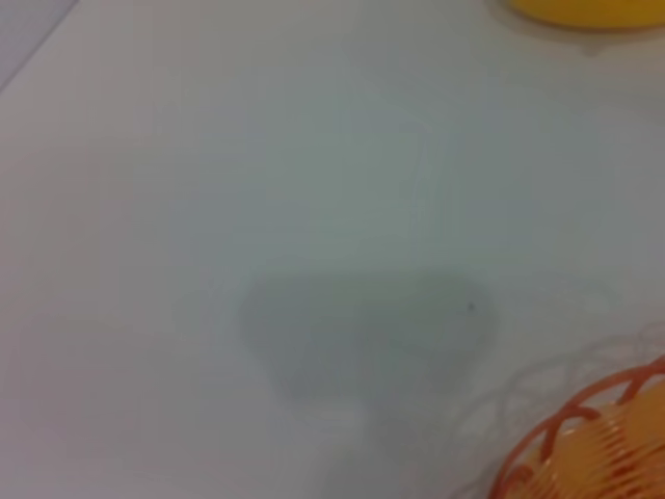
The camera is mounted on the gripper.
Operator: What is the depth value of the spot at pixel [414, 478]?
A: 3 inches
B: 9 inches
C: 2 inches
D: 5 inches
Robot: B
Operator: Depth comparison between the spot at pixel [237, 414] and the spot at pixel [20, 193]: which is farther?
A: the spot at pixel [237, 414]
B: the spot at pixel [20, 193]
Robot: B
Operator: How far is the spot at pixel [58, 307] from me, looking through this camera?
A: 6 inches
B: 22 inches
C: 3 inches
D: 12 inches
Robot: D
